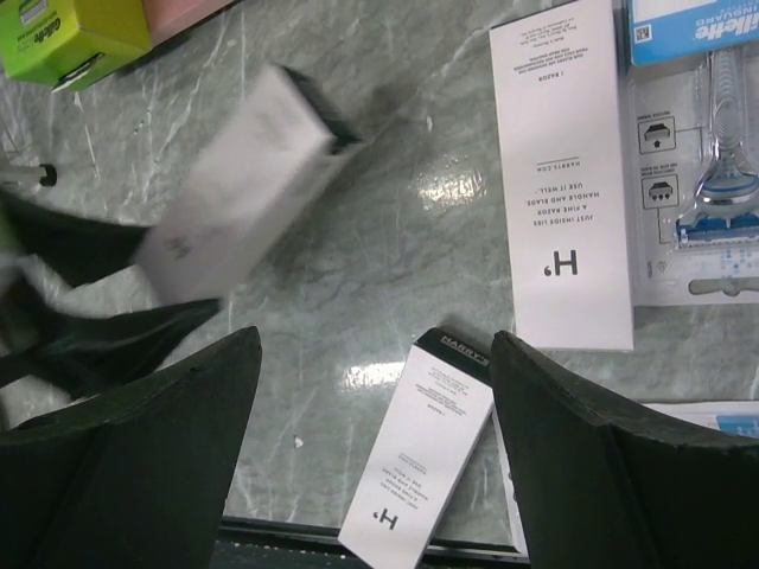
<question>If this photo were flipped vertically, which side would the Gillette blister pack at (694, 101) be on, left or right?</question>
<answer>right</answer>
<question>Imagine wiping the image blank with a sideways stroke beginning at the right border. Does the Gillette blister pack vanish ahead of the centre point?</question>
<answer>yes</answer>
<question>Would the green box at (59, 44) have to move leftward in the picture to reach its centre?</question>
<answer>no</answer>
